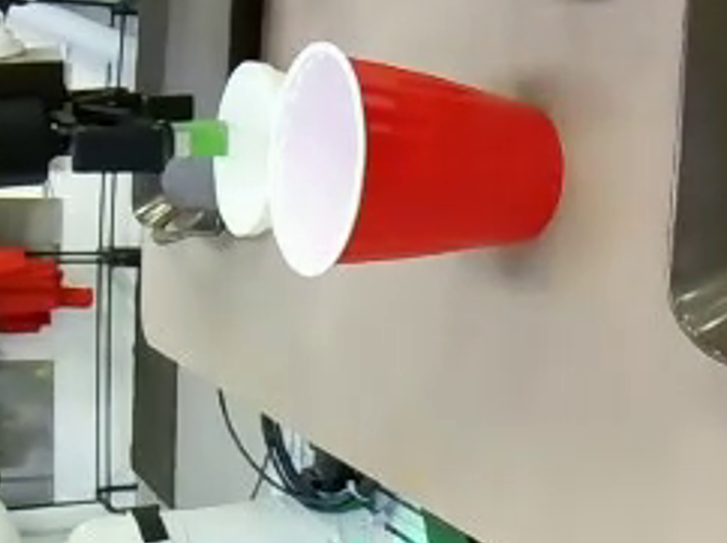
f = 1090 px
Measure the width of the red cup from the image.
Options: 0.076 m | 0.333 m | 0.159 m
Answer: 0.076 m
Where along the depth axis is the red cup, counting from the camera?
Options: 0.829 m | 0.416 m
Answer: 0.416 m
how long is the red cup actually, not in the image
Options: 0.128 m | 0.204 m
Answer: 0.128 m
